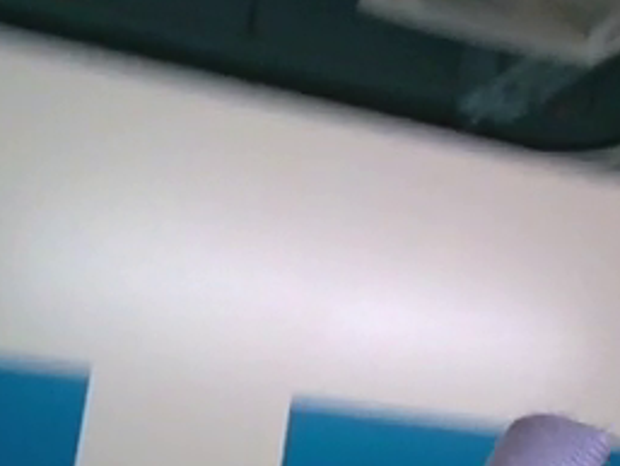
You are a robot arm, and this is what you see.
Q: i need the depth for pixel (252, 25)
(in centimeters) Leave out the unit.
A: 379.9
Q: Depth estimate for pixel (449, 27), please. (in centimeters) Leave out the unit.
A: 344.2
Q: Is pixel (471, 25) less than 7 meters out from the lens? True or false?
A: True
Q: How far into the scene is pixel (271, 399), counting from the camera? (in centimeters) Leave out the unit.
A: 60.0
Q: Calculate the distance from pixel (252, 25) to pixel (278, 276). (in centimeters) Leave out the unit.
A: 330.0
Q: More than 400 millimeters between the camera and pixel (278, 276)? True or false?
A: True
